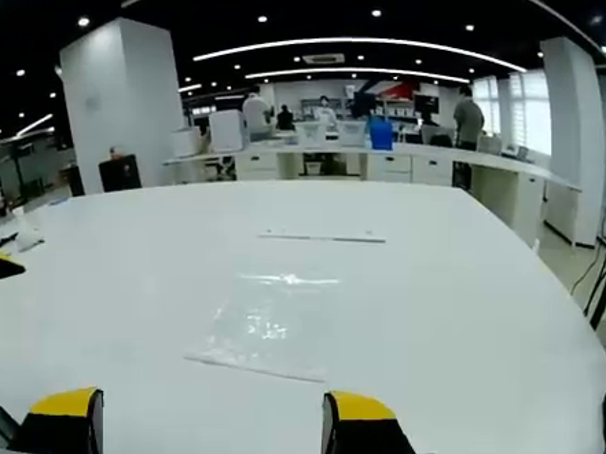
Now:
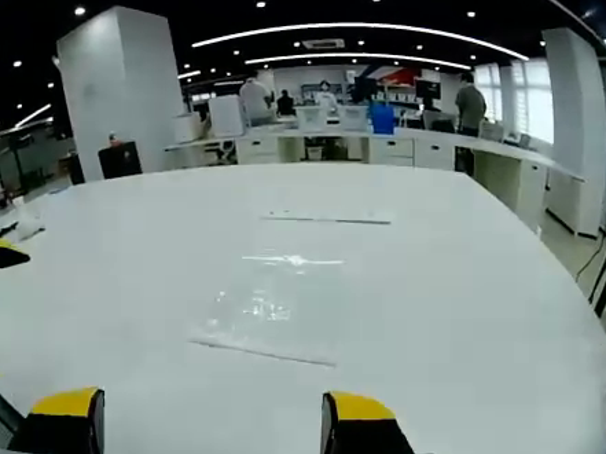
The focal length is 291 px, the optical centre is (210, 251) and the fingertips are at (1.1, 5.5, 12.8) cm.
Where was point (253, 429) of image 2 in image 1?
[248, 444]
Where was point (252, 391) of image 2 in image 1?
[247, 407]
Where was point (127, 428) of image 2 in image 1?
[123, 442]
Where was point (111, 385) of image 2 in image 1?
[111, 390]
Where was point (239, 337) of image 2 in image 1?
[235, 355]
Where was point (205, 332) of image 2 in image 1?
[201, 349]
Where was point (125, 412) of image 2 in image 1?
[122, 427]
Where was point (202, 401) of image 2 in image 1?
[198, 416]
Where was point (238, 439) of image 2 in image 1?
[233, 453]
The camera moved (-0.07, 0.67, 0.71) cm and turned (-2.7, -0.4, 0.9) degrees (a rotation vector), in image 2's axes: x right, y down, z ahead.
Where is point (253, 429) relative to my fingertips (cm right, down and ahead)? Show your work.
In image 1: (248, 444)
Lens distortion: too large to triangulate
Depth: about 22.0 cm
Right of the camera: about 3.8 cm
Down from the camera: about 15.8 cm
Offset = (right, down, depth) - fingertips = (3.8, 15.8, 22.0) - (1.1, 5.5, 12.8) = (2.7, 10.3, 9.2) cm
If I closed now, would that point be between the fingertips? no
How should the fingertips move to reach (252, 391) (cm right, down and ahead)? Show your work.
In image 1: (247, 407)
Lens distortion: too large to triangulate
Depth: about 25.9 cm
Right of the camera: about 4.1 cm
Down from the camera: about 13.7 cm
Offset = (right, down, depth) - fingertips = (4.1, 13.7, 25.9) - (1.1, 5.5, 12.8) = (3.0, 8.2, 13.1) cm
If I closed now, would that point be between the fingertips? no
